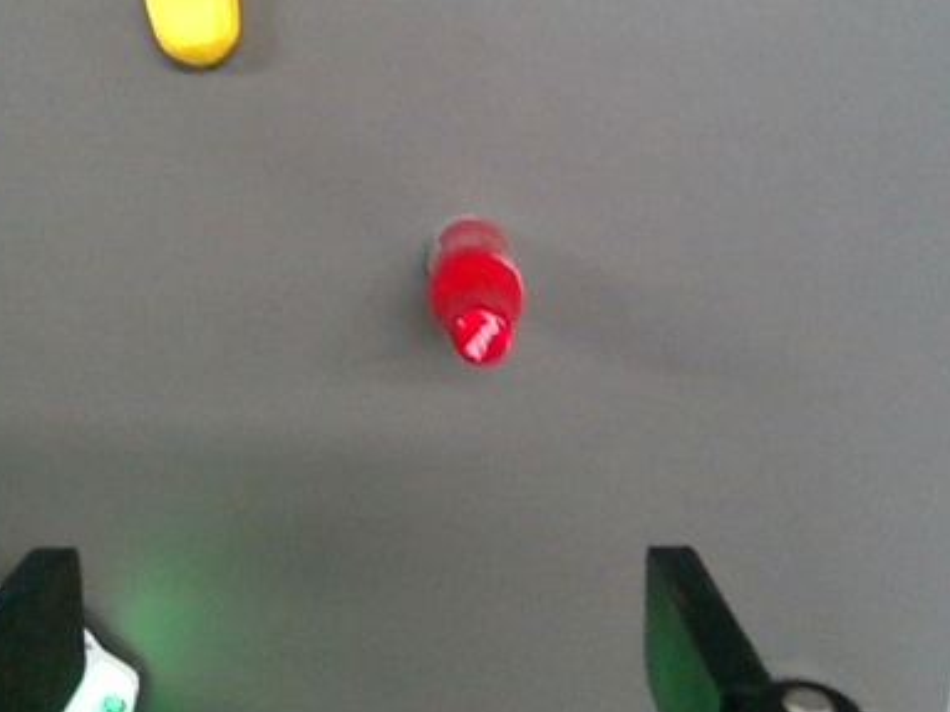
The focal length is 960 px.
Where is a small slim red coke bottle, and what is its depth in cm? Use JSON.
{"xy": [477, 284], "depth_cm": 47.8}
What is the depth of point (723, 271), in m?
0.620
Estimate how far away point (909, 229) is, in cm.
61.4
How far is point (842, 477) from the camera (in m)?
0.645
